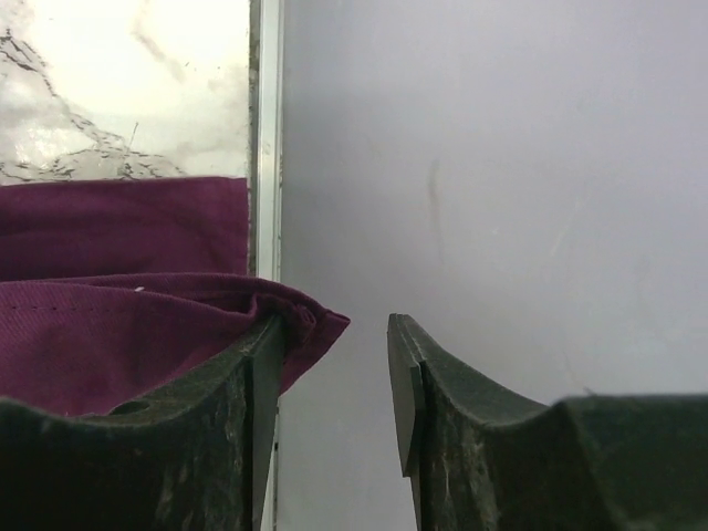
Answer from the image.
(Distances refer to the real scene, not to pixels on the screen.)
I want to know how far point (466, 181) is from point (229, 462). 0.124 metres
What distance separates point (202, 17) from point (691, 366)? 0.210 metres
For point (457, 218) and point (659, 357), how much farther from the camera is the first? 0.046 metres
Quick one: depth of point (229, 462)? 0.079 metres
